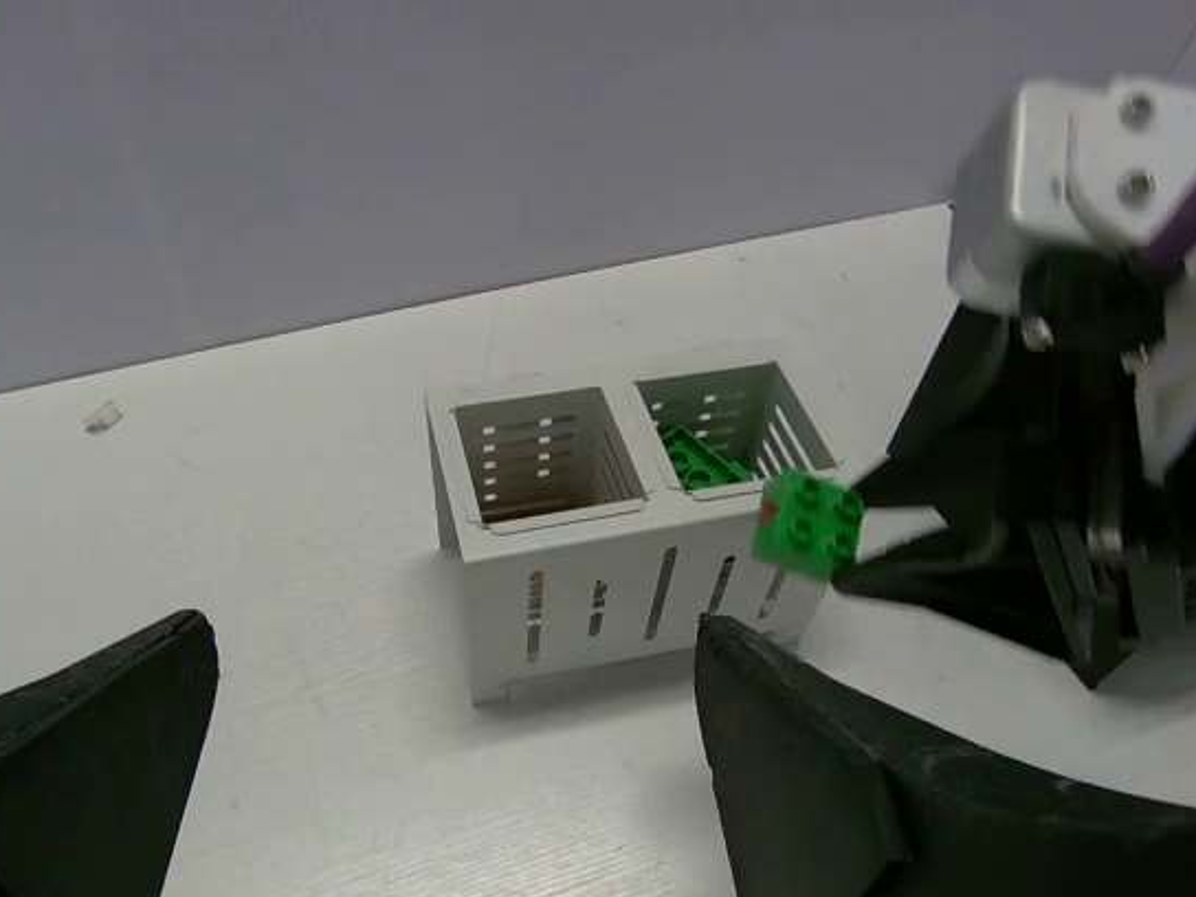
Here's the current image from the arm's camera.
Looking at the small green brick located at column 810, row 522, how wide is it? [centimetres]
3.4 centimetres
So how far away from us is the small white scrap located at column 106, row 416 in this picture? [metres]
0.603 metres
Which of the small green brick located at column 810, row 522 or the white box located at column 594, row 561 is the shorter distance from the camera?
the small green brick
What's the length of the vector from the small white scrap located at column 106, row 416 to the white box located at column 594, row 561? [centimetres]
39.5 centimetres
